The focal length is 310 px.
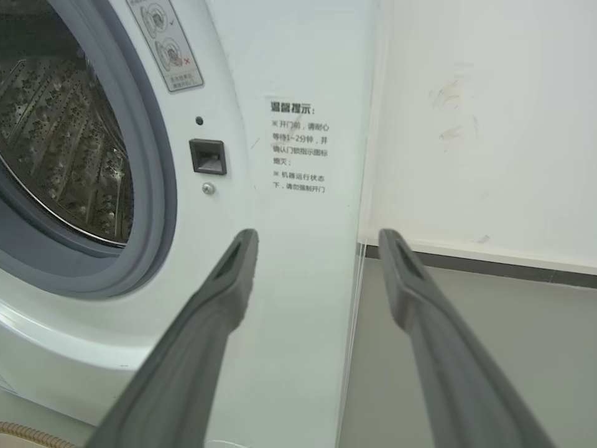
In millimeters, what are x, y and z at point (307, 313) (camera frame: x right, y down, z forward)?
(6, 64, 219)

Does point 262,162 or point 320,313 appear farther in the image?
point 320,313

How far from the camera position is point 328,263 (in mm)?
192

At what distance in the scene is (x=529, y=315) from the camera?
686 mm

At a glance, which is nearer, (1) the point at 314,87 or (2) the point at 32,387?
(1) the point at 314,87

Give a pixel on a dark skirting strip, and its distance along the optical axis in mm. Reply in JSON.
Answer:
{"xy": [509, 269], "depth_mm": 779}

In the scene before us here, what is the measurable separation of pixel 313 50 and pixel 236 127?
0.07 meters

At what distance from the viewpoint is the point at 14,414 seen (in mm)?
526

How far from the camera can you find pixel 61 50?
53.3 centimetres

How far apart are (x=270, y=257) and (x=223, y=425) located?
10.31 inches

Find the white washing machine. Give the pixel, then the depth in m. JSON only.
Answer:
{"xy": [264, 206], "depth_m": 0.182}

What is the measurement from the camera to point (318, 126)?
15.1 centimetres

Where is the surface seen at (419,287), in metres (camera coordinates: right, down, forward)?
(0.033, 0.017, 0.083)

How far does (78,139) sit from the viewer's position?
0.59m

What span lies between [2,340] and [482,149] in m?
0.91

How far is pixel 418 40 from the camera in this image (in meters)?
0.62

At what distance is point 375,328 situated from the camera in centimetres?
67.7

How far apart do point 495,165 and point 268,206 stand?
2.298ft

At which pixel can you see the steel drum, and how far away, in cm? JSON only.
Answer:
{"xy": [47, 125], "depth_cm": 54.7}
